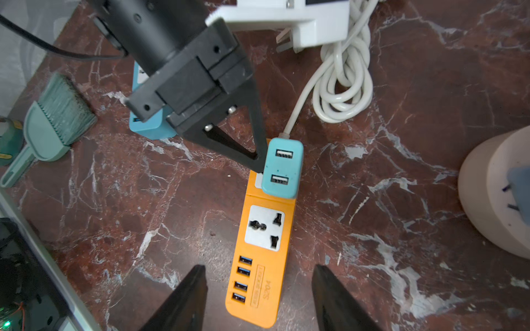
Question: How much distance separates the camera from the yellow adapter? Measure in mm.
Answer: Roughly 173 mm

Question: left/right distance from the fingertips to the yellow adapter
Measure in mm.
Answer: Right by 2 mm

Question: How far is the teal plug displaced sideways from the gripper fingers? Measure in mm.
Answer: Right by 16 mm

